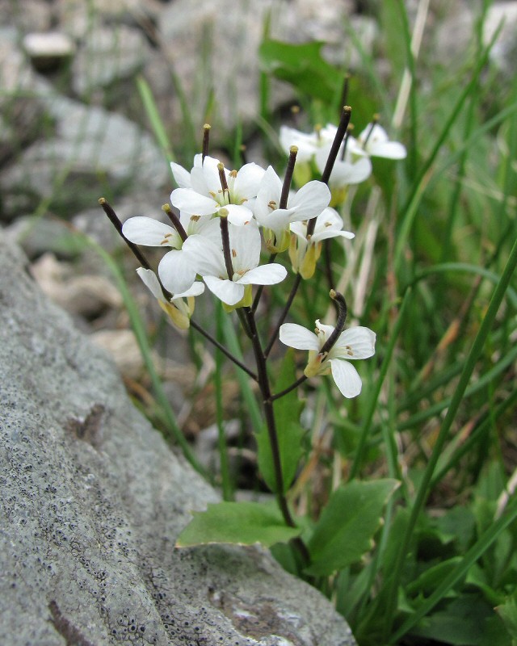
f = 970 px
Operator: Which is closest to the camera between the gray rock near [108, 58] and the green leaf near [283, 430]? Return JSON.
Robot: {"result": "green leaf"}
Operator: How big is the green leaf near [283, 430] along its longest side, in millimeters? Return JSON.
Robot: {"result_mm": 30}
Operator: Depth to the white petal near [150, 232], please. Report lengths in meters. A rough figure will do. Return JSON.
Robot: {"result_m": 0.17}
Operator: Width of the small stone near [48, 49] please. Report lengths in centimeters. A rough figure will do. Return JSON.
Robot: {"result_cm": 3}
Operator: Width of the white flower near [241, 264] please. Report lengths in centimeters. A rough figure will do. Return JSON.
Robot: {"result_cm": 2}
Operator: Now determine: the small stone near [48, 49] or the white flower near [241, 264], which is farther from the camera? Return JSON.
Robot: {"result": "small stone"}
